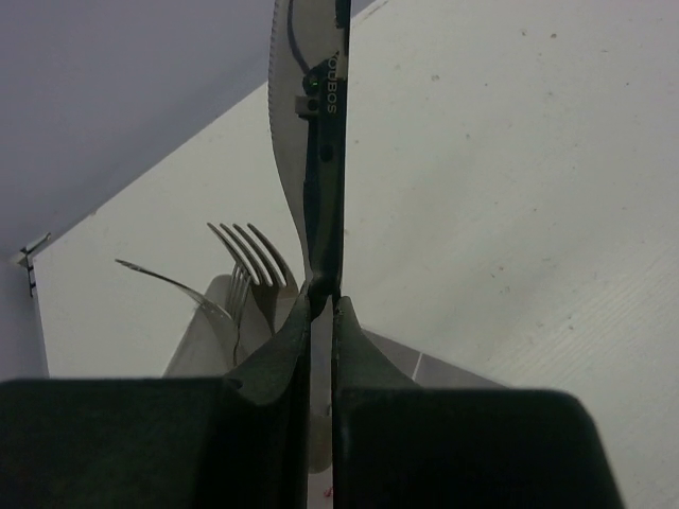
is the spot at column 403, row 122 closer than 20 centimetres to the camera no
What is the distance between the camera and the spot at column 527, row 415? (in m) 0.033 metres
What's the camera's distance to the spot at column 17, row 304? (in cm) 47.9 centimetres
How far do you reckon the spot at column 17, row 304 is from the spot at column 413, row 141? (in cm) 48.5 centimetres
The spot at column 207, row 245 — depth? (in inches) 15.6 inches
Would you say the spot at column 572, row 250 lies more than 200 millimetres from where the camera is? yes
